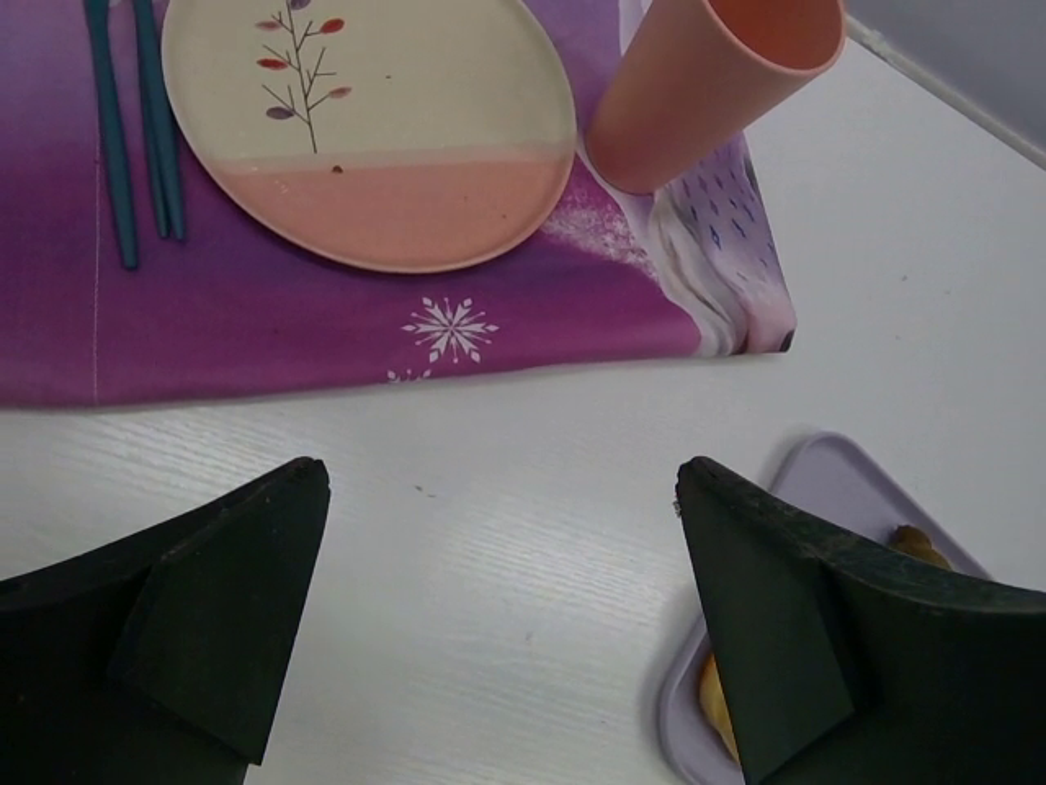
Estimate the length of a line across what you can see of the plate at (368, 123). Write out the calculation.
Physical size ≈ 20.0 cm
Edges: (187, 137), (576, 137)
Apparent size = 576 - 187 = 389 px
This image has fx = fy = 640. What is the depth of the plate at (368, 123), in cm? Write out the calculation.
Distance from the camera = focal length × physical size / apparent size = 640 × 20.0 / 389 = 32.9 cm
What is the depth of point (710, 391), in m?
0.377
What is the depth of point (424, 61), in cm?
34.4
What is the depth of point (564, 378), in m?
0.342
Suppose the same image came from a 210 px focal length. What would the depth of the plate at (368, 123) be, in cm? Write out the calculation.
Distance from the camera = focal length × physical size / apparent size = 210 × 20.0 / 389 = 10.8 cm
